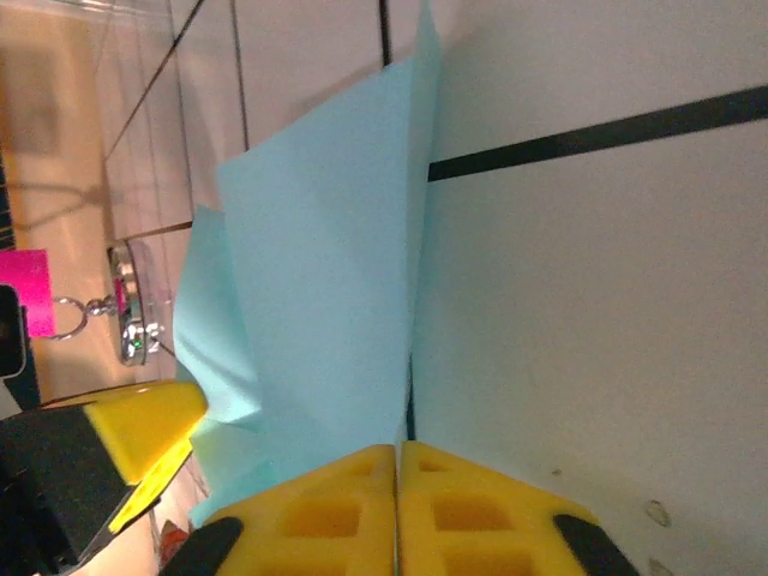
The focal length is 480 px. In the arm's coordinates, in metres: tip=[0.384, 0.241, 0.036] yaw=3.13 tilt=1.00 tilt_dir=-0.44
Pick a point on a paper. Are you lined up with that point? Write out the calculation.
Paper: pixel (324, 264)
Spot straight below the gripper: (474, 439)
Gap right in the picture ≈ -0.050 m
Gap up in the picture ≈ 0.038 m
Picture right, in the arm's axes = (cos(yaw), sin(yaw)) = (cos(3.13), sin(3.13)) = (-1.000, 0.012)
Picture up, in the arm's axes = (-sin(yaw), cos(yaw)) = (-0.012, -1.000)
Move = gap right × picture right + gap up × picture up = -0.050 × (-1.000, 0.012) + 0.038 × (-0.012, -1.000) = (0.050, -0.039) m
Goal = tip + move = (0.384, 0.241) + (0.050, -0.039) = (0.434, 0.202) m
Distance to move = √(0.050² + (-0.039)²) = 0.063 m
Lined up (within 0.02 m)? 0.063 ≥ 0.02, so no
